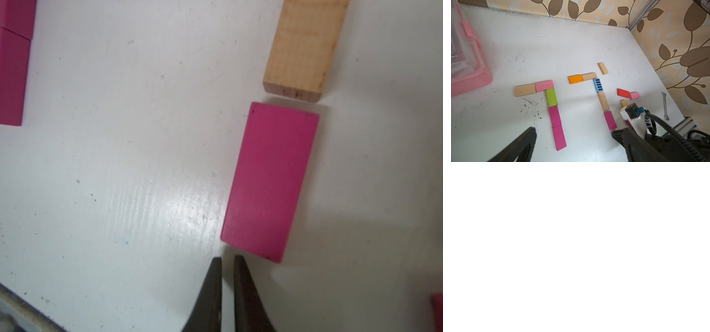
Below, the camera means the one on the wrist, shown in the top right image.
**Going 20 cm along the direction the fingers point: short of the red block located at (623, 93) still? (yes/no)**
yes

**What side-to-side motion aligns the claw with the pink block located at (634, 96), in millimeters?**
right by 269 mm

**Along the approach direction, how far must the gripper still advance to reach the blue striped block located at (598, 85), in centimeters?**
about 28.7 cm

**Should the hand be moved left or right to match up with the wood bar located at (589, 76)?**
right

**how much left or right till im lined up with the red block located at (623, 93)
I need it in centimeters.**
right by 20.3 cm

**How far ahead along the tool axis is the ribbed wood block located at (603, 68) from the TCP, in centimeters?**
about 36.6 cm

